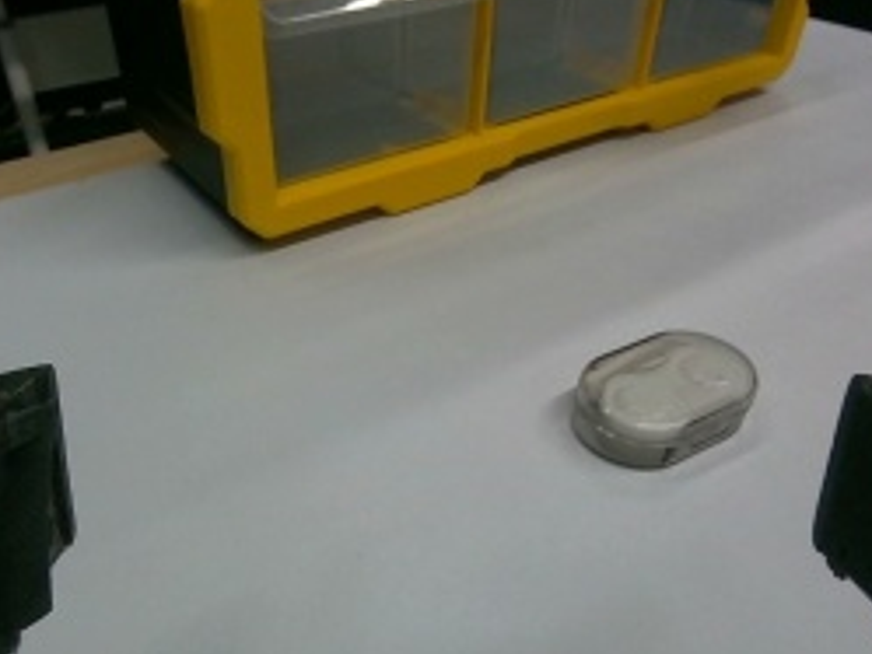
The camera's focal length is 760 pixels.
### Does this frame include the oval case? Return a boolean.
True

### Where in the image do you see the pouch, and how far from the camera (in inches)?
Not in this picture

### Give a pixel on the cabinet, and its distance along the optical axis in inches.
(471, 71), 14.5 inches

